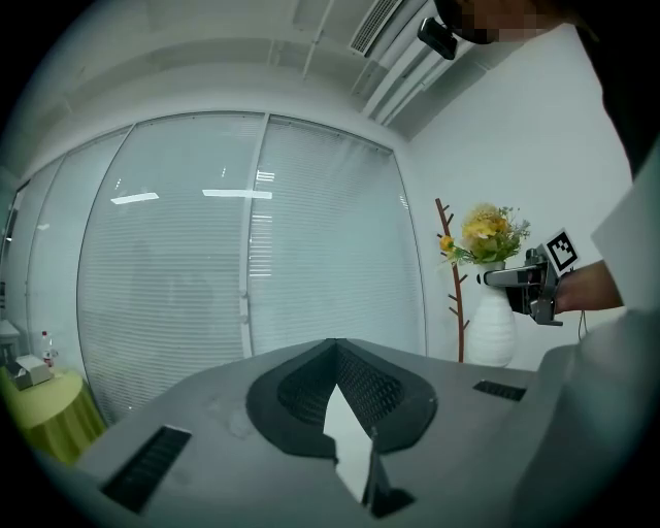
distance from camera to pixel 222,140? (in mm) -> 609 millimetres
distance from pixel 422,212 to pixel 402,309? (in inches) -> 29.1 inches
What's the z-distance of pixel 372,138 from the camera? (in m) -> 1.006 metres
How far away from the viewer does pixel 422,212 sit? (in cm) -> 105.5 centimetres
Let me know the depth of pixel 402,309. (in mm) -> 859 millimetres
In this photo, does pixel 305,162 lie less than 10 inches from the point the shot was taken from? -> no
